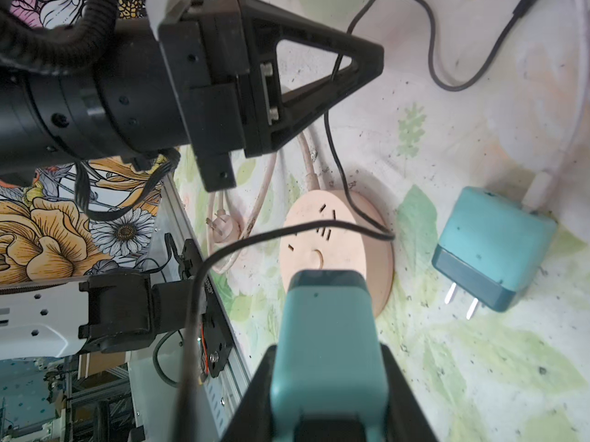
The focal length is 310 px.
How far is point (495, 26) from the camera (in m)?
0.17
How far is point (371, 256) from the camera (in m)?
0.20
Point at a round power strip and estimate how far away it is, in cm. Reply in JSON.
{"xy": [323, 248], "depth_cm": 22.7}
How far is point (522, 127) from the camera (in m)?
0.16
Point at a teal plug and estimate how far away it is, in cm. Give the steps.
Location: (494, 241)
Opposite edges: (470, 294), (513, 202)
Span in pixels = √((513 − 470)² + (294 − 202)²) = 102 px
True span ≈ 4.6 cm
Depth = focal length × true span ÷ span in pixels = 310 × 4.6 ÷ 102 = 14.0 cm
